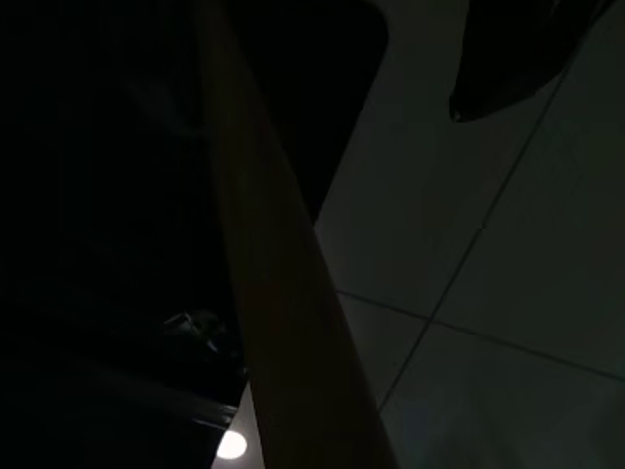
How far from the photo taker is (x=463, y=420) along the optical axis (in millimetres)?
991

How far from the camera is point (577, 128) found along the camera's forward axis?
0.81m

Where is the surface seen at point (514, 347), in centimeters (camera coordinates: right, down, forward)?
(28.0, 15.6, 93.9)

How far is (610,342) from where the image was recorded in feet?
3.08

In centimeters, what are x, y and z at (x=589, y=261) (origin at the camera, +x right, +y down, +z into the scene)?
(36.1, 3.4, 88.5)

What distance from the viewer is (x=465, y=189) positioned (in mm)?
834

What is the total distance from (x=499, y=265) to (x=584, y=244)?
0.363 feet

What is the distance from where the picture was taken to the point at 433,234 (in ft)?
2.82

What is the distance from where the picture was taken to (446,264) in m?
0.88

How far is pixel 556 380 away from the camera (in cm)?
96.4

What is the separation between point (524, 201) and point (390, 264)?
18.6 cm

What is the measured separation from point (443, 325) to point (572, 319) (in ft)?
0.57

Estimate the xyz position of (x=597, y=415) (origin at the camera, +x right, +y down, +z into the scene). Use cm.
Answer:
(41.6, 26.4, 99.4)

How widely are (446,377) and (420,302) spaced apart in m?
0.13

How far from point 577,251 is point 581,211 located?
0.06 m

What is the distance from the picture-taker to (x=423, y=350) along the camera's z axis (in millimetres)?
937

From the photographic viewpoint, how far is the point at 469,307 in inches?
35.73

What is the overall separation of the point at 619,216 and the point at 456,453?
1.392 feet
